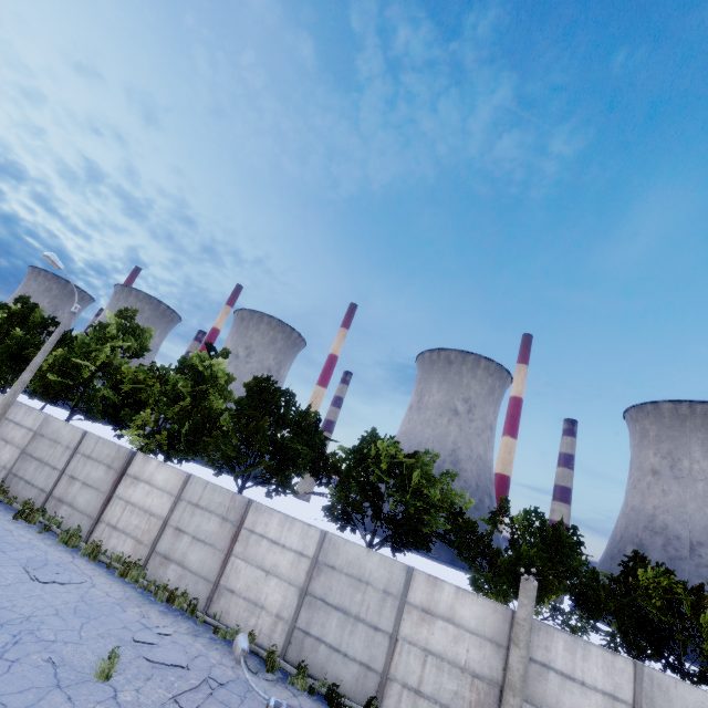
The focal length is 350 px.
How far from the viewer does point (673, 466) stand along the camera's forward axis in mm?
68625

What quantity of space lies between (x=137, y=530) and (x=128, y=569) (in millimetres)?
1504

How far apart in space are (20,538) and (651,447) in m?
96.4

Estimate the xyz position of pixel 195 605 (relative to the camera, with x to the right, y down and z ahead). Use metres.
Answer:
(-5.14, 8.14, 11.45)

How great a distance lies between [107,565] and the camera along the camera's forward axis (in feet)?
41.1

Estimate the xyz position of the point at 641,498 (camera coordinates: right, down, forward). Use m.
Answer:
(57.42, 28.88, 70.81)

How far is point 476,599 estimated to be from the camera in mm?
10266

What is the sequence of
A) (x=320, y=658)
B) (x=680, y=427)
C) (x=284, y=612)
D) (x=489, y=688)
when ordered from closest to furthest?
(x=489, y=688), (x=320, y=658), (x=284, y=612), (x=680, y=427)

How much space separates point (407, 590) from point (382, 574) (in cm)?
86

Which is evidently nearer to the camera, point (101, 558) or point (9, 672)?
point (9, 672)

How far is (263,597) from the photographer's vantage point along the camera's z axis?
37.9ft

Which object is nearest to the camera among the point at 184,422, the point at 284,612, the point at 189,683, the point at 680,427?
the point at 189,683

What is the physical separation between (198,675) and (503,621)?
804cm

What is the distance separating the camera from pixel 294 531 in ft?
40.0

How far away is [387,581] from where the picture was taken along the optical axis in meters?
11.0

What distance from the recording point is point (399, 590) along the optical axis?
1079 cm

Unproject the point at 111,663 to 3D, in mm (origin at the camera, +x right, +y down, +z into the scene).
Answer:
(-5104, 6500, 7441)

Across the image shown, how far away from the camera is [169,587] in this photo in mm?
12375

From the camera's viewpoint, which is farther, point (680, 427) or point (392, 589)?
point (680, 427)

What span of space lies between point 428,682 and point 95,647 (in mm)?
8440

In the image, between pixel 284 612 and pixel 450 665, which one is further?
pixel 284 612

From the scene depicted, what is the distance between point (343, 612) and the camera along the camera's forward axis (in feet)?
35.7

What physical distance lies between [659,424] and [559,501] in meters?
26.0
